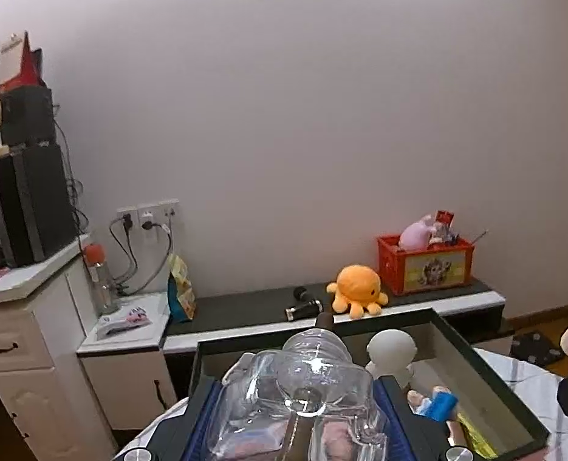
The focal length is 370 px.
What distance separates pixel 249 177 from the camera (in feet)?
4.34

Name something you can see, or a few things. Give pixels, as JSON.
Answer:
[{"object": "clear glass bottle", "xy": [297, 436]}]

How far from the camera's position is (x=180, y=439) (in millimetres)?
76

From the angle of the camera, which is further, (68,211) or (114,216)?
(114,216)

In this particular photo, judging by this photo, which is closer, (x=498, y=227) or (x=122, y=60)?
(x=122, y=60)

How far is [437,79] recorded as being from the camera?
4.279ft

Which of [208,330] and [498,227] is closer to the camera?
[208,330]

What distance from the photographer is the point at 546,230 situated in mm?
1505

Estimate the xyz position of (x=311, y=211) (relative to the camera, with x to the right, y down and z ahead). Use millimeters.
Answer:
(99, -69, 1374)

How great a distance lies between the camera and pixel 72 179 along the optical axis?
48.98 inches

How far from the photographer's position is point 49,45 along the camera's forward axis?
1.12 m

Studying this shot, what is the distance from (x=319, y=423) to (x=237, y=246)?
51.10 inches

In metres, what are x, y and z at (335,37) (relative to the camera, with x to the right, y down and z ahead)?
(0.180, -0.717, 1.238)

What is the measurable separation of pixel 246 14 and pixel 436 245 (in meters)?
1.08

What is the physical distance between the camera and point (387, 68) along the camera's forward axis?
1.28 metres

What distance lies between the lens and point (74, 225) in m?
1.21

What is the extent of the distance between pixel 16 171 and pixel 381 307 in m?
1.22

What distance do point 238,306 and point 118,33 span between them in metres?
1.12
